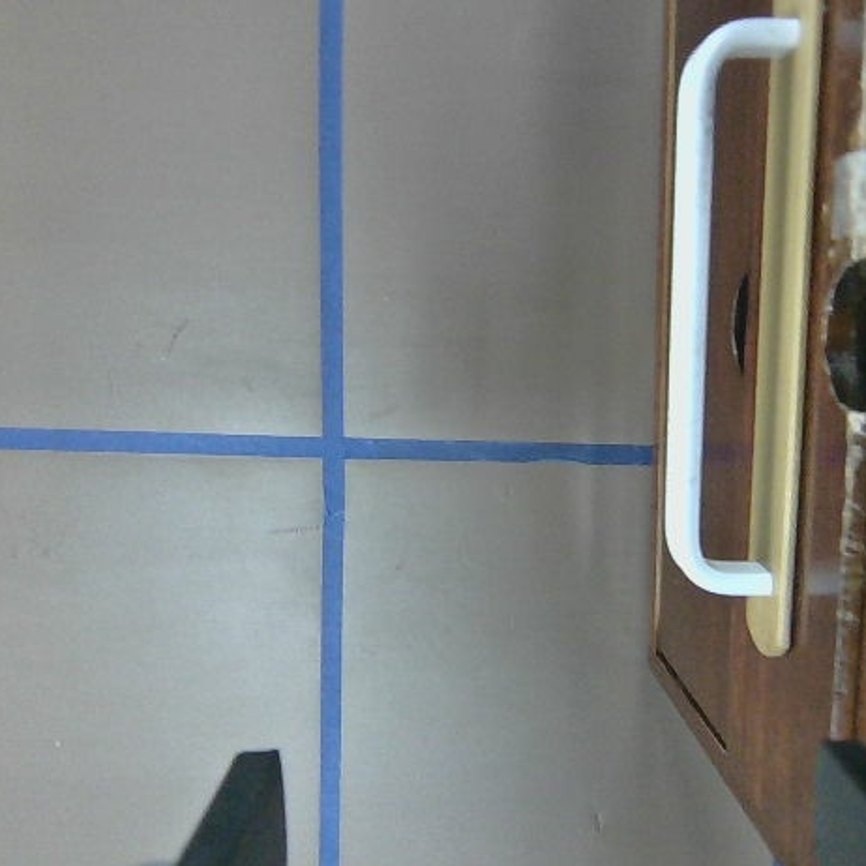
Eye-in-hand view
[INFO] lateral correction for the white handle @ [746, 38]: right
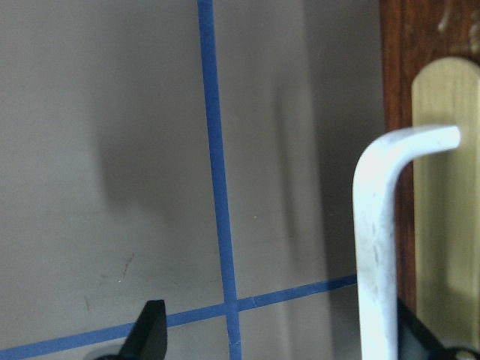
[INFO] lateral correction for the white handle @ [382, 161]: right
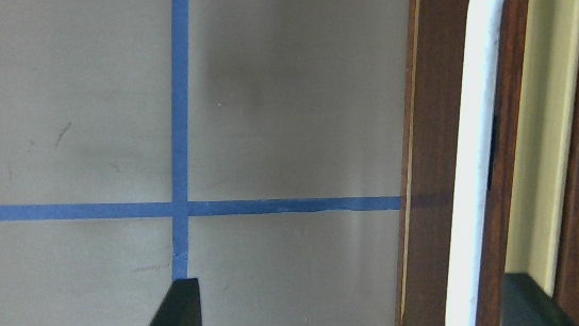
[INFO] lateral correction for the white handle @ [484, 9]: right
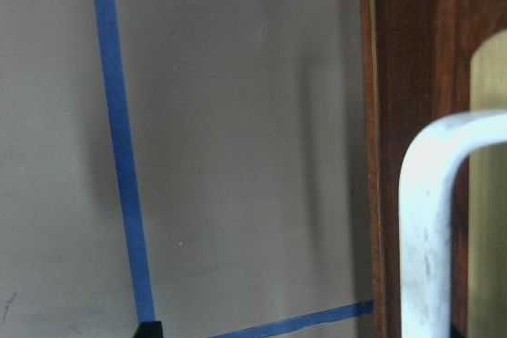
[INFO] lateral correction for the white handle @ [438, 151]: right
